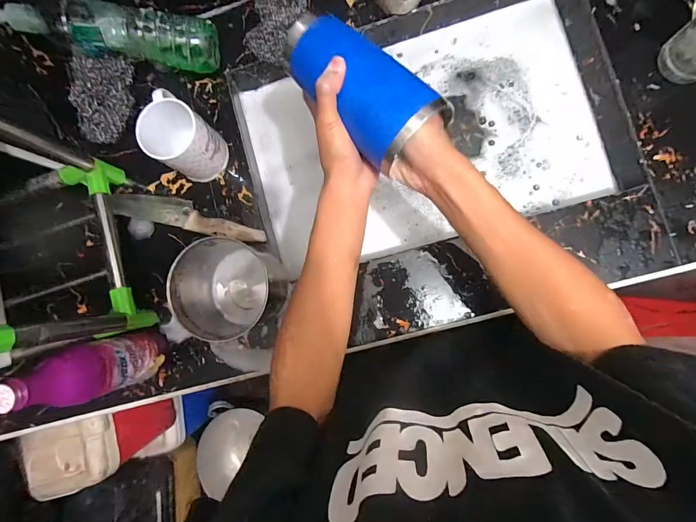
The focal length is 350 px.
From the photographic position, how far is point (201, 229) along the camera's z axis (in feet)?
1.665

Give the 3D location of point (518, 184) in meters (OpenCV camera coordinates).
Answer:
(0.267, -0.120, 0.550)

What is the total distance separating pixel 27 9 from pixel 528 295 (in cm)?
70.3

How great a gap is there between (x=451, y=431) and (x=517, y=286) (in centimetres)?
14.9

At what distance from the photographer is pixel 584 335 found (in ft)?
1.038

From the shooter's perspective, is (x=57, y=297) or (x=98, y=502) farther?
(x=98, y=502)

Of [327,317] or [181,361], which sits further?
[181,361]

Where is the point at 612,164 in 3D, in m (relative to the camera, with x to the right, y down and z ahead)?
(0.396, -0.146, 0.529)

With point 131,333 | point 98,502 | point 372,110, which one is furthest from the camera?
point 98,502

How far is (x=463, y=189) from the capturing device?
328 millimetres

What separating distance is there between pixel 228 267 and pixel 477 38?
541 millimetres

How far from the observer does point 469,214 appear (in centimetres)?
33.2

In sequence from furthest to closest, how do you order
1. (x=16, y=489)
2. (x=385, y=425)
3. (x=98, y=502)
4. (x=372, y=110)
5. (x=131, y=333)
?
(x=98, y=502) > (x=16, y=489) > (x=131, y=333) > (x=372, y=110) > (x=385, y=425)

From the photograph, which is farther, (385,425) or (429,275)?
(429,275)

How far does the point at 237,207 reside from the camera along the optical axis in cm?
52.2

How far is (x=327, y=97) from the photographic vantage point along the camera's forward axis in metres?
0.311

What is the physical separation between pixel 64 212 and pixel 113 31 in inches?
11.61

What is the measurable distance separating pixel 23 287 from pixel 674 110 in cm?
94.7

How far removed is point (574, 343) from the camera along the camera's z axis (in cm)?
32.2

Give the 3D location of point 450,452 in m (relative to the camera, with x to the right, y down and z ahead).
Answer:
(0.074, 0.139, 0.254)

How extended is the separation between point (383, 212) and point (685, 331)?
0.722m

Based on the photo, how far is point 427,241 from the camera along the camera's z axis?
561 mm

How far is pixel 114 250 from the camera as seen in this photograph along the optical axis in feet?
1.476
